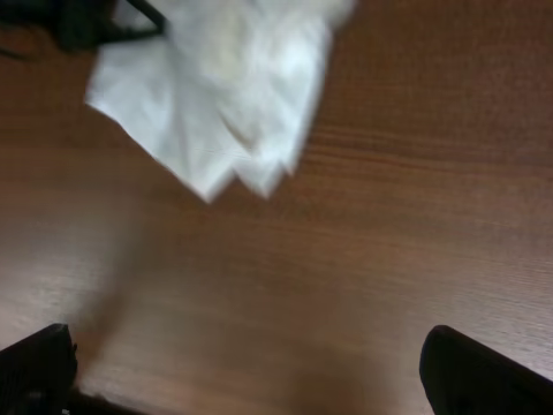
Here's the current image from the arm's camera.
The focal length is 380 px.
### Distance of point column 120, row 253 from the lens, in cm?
About 42.0 centimeters.

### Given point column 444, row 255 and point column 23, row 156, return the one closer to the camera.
Going with point column 444, row 255.

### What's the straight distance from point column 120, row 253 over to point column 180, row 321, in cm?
Best guess: 10.5 centimeters.

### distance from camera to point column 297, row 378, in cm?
38.6 centimeters, roughly.

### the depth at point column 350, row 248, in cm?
36.2 centimeters, roughly.

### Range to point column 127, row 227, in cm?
Estimated at 41.5 centimeters.

